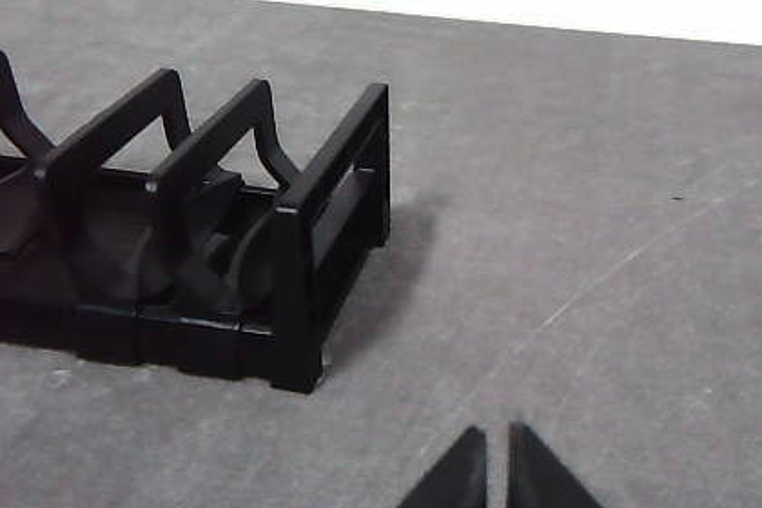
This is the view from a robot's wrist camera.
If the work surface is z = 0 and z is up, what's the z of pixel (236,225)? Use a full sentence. Relative to the work surface, the height of pixel (236,225) is 0.020 m.
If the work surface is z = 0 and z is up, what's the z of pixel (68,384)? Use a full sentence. Pixel (68,384) is 0.000 m above the work surface.
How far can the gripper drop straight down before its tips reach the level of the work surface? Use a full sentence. The fingertips are 0.120 m off the work surface.
